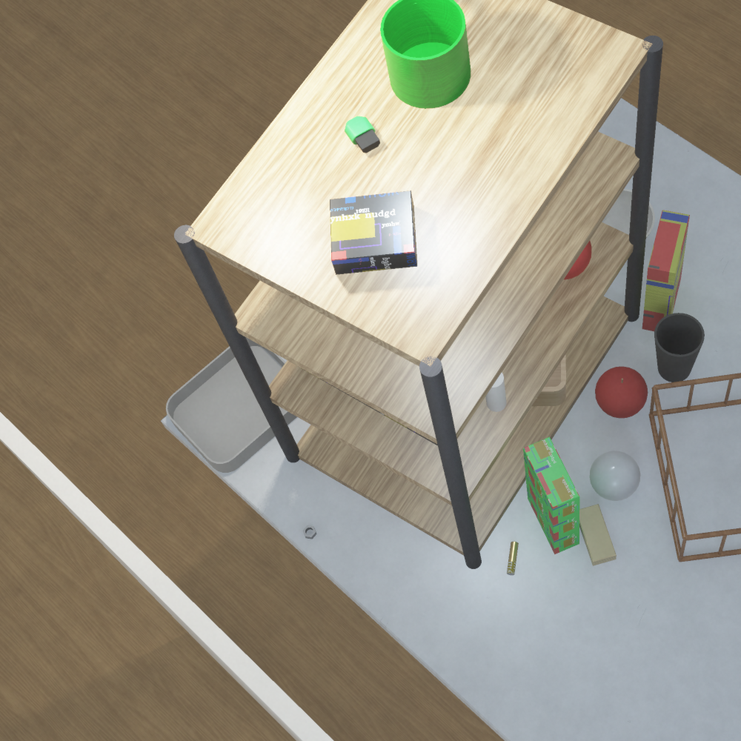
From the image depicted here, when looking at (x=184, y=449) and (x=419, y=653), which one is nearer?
(x=419, y=653)

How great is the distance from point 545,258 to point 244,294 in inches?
56.00

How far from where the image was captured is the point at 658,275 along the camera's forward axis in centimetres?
179.6

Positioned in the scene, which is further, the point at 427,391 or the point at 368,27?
the point at 368,27

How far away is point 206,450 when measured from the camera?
195.1cm

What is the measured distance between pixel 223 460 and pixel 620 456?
555 mm

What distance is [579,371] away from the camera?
191.2 centimetres

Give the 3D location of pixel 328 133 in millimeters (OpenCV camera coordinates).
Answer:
(-43, -247, 1424)

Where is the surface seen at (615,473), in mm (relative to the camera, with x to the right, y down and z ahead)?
(319, 135, 1788)

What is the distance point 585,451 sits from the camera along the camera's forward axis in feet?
6.16

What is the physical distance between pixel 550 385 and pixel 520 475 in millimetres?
138

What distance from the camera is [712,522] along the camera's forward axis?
1810mm

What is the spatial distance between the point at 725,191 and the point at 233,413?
2.603ft

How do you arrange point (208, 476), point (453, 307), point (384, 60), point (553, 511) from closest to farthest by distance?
point (453, 307) < point (384, 60) < point (553, 511) < point (208, 476)

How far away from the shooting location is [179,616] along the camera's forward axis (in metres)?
1.36

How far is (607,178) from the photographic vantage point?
1.58 m

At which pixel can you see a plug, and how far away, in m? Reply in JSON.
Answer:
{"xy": [361, 133], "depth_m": 1.400}

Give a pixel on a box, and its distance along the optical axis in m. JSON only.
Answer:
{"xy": [552, 495], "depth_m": 1.663}

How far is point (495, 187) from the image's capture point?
1368 mm
